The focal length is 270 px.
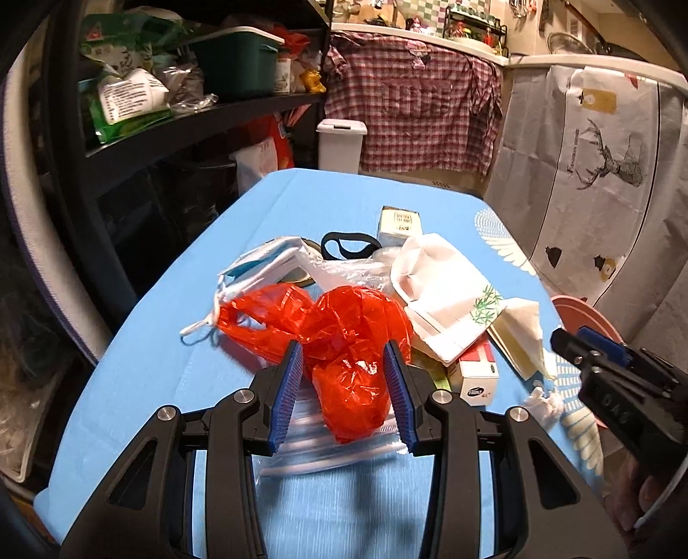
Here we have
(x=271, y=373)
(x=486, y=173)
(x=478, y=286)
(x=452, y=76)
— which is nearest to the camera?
(x=271, y=373)

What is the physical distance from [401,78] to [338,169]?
520mm

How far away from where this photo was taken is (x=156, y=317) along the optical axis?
0.20m

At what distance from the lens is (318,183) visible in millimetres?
460

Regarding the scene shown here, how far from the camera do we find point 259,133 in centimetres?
64.9

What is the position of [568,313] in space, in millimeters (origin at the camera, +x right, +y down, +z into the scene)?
(400, 60, 345)

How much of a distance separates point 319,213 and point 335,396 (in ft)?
0.98

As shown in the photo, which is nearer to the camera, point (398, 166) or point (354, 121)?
point (354, 121)

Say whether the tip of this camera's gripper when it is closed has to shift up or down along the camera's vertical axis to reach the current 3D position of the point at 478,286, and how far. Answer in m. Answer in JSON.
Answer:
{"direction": "up", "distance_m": 0.030}

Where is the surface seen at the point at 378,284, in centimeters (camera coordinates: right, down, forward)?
(2.7, 0.4, 21.0)

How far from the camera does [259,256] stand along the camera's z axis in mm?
216

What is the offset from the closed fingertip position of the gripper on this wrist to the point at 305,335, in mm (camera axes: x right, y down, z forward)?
(-21, -4, 12)

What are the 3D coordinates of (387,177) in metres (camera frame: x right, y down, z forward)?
(0.212, -0.505, 1.227)

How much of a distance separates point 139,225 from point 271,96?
1.382 ft

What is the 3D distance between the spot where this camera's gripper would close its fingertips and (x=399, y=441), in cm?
7.1

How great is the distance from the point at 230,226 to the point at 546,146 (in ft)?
2.86

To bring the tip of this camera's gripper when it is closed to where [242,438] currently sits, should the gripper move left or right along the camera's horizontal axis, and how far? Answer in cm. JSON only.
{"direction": "left", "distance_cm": 2.7}

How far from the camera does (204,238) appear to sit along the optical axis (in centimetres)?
30.5

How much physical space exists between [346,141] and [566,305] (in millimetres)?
903

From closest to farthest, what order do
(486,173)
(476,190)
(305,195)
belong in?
(305,195), (486,173), (476,190)

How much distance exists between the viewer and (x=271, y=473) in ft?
0.42

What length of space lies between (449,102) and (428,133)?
19.1 centimetres

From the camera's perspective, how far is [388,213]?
1.114 ft

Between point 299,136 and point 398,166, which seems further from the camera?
point 398,166

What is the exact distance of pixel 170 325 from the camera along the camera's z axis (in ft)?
0.65

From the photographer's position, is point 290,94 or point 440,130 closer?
point 290,94

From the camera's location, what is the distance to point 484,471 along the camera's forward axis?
130 millimetres
